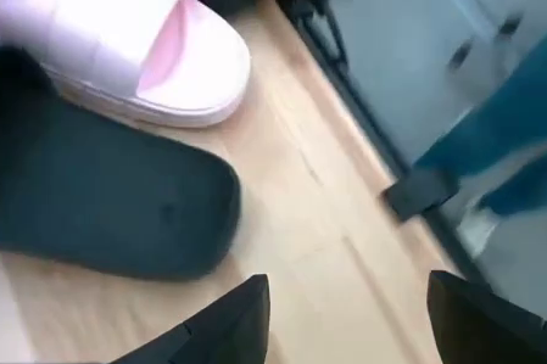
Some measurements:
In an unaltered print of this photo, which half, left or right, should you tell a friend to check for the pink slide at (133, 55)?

left

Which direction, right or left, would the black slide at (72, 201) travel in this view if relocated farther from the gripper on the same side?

left

